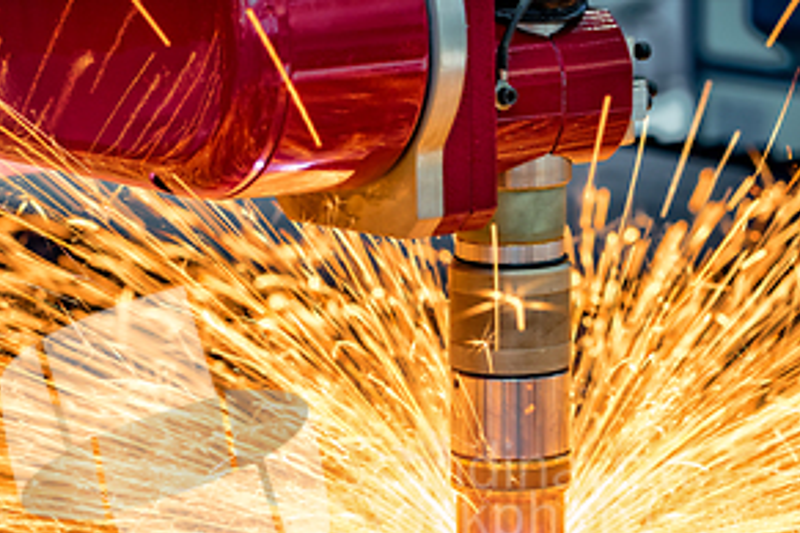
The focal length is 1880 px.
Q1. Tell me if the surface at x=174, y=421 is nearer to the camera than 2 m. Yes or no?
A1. yes

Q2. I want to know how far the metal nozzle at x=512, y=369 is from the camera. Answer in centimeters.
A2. 86.7

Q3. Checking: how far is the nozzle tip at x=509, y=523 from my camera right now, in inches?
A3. 35.8

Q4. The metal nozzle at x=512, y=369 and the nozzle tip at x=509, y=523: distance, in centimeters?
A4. 8.3

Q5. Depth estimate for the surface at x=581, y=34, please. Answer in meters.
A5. 0.814

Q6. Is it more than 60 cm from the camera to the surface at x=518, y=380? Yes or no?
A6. yes

